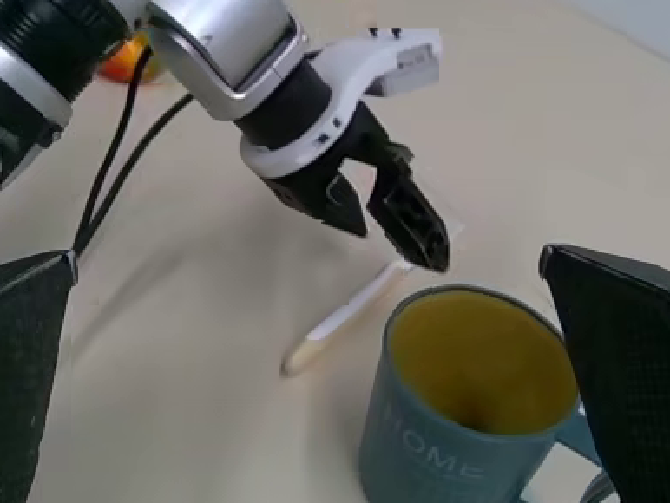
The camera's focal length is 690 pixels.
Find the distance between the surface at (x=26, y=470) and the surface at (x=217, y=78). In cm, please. I'd say 23.9 cm.
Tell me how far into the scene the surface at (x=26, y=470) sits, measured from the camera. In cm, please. Its depth is about 8.2 cm.
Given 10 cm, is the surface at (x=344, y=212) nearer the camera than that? no
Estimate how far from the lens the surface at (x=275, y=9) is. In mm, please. About 298 mm.
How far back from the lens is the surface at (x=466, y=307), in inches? It's 11.3 in away.
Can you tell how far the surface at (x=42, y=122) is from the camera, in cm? Maybe 26.5 cm.
